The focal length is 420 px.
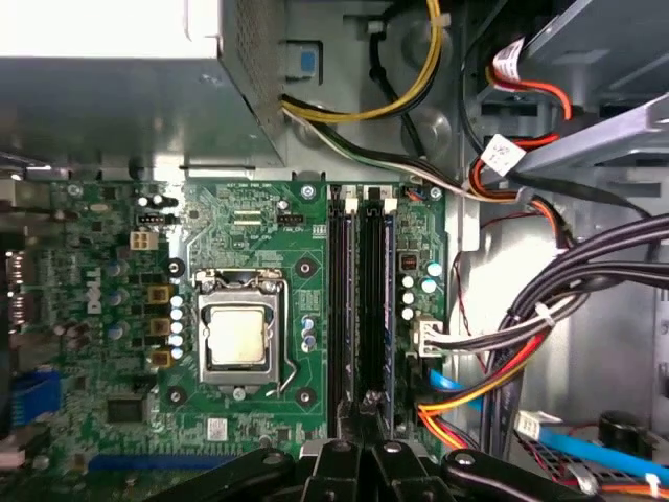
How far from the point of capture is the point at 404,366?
23.8cm

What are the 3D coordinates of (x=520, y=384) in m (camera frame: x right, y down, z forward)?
(0.087, 0.059, 0.191)

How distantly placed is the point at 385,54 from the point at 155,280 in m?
0.189

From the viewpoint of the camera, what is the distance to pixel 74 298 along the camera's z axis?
23.7 centimetres

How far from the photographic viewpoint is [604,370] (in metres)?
0.264

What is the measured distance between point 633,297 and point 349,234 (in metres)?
0.189

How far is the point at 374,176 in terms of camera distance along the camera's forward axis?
0.245m

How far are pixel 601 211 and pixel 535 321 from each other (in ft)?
0.209

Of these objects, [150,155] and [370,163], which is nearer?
[150,155]

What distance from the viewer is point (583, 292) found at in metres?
0.182

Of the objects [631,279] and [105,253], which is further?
[105,253]

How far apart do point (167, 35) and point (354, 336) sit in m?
0.174

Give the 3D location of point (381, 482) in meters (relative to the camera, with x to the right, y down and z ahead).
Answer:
(0.011, 0.052, 0.094)

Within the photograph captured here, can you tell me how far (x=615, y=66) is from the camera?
190 millimetres

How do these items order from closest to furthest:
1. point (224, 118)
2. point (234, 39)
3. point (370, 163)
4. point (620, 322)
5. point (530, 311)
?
point (234, 39)
point (224, 118)
point (530, 311)
point (370, 163)
point (620, 322)

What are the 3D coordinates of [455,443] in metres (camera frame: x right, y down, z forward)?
(0.060, 0.092, 0.203)

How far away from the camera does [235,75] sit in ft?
0.363

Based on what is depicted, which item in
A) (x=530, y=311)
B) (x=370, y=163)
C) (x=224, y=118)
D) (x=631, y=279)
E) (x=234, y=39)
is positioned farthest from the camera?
(x=370, y=163)

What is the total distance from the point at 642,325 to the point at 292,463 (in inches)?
10.44

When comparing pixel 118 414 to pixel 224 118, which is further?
pixel 118 414

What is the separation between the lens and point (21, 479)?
0.721 ft

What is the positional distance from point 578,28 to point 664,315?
20.1 cm

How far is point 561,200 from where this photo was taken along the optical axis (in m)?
0.217
